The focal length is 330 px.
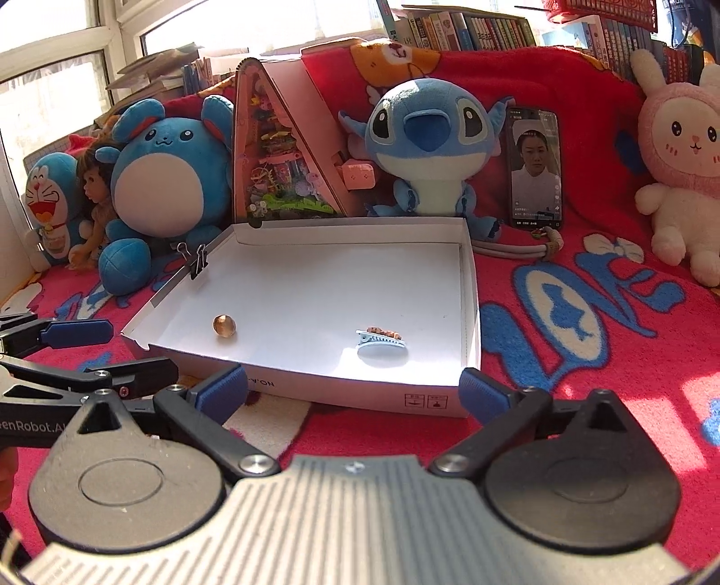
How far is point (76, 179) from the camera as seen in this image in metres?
0.45

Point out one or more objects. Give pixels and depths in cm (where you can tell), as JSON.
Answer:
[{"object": "light blue hair clip", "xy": [380, 341], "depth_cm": 25.1}, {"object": "blue alien plush", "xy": [432, 149], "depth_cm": 31.8}, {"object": "small brown bead", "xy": [224, 325], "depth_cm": 27.8}, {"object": "phone", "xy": [535, 167], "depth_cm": 37.0}, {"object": "pink rabbit plush", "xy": [679, 171]}, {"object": "shallow white cardboard box", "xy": [470, 288]}]

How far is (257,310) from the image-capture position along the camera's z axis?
0.32m

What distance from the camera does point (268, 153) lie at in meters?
0.39

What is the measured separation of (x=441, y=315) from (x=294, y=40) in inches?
25.79

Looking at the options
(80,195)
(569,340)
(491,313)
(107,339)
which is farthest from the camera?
(80,195)

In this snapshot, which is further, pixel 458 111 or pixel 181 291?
pixel 181 291

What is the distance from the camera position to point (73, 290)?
40.9 cm

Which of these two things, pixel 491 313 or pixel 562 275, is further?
pixel 562 275

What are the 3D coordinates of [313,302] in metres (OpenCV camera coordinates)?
(-0.040, 0.016, 0.316)

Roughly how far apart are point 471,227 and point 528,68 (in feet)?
0.81

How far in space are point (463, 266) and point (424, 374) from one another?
14.0 cm

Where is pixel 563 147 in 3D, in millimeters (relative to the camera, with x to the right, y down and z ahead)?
(275, -184, 354)

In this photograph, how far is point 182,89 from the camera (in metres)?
0.45

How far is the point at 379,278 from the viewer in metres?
0.33

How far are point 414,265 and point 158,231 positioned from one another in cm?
35.8

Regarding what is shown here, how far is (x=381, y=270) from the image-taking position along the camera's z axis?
1.133 ft

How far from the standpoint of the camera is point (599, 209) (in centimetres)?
35.9
